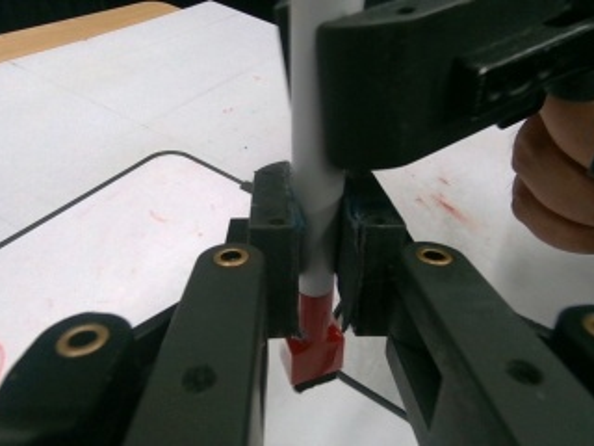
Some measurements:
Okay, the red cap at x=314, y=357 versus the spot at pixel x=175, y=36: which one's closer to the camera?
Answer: the red cap at x=314, y=357
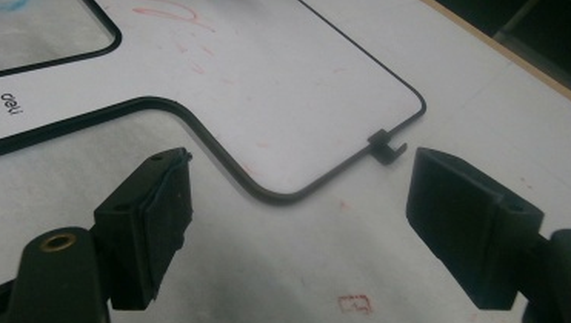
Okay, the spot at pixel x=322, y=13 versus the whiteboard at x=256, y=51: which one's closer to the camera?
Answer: the whiteboard at x=256, y=51
